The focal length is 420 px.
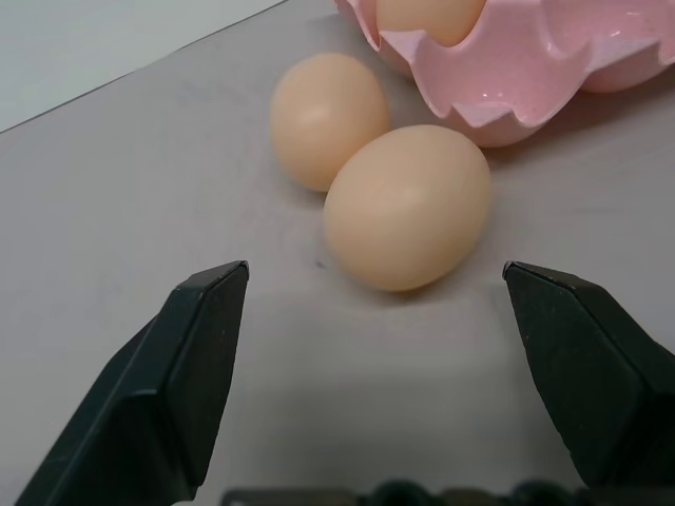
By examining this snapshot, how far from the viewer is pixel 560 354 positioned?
0.078 metres

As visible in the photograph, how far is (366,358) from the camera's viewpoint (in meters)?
0.103

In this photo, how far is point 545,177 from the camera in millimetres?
126

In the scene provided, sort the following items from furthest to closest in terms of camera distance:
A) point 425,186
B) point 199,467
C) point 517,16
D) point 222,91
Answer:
point 222,91 → point 517,16 → point 425,186 → point 199,467

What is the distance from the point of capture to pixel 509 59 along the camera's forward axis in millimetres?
133

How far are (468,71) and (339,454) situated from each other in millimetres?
122

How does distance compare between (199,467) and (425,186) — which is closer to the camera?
(199,467)

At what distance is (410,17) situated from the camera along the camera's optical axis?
13.4 cm

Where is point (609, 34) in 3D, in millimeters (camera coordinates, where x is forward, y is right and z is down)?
(135, 89, -73)

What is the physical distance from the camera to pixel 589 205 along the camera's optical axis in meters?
0.118

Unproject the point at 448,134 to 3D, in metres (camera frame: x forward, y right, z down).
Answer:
(0.102, 0.027, -0.030)

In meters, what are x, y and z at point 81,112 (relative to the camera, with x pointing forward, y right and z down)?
(0.194, -0.122, -0.068)

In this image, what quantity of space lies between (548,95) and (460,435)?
0.101 m

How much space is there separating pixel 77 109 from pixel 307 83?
5.54 inches

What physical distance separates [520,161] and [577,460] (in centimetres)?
9.0

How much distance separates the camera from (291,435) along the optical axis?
89mm

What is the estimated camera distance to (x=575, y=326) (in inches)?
2.89

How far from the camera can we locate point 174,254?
134mm

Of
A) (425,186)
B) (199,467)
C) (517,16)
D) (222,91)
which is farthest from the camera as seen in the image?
(222,91)

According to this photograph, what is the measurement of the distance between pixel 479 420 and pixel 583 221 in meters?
0.064

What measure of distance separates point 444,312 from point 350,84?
0.070 m

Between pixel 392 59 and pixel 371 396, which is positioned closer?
pixel 371 396
